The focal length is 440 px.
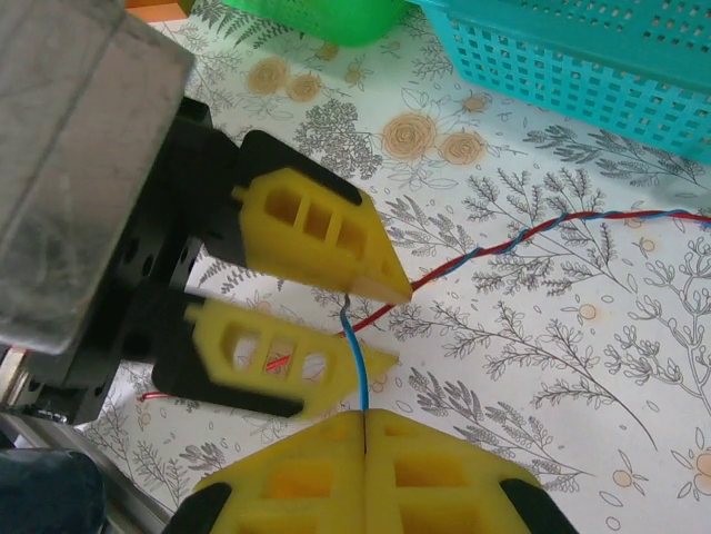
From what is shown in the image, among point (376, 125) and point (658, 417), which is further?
point (376, 125)

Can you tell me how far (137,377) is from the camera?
0.318 m

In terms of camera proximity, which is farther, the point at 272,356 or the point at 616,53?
the point at 616,53

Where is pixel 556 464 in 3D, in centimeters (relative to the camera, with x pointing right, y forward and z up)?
(10.8, 23.5, -10.8)

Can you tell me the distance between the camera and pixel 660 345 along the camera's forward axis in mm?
240

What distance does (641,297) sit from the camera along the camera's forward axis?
250mm

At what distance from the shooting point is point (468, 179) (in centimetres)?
30.1

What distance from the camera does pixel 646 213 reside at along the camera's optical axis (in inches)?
10.36

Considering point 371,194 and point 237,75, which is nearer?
point 371,194

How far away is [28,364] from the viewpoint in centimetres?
10.1

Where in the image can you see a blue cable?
[361,368]

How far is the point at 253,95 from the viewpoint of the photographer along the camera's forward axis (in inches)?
14.83

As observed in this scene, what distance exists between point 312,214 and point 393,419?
67 millimetres

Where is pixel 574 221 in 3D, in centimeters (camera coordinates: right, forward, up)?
(13.7, 27.4, 2.8)

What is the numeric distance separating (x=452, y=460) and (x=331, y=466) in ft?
0.065

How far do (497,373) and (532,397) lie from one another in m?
0.023

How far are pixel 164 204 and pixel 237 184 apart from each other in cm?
2.0

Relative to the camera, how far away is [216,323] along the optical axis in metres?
0.107
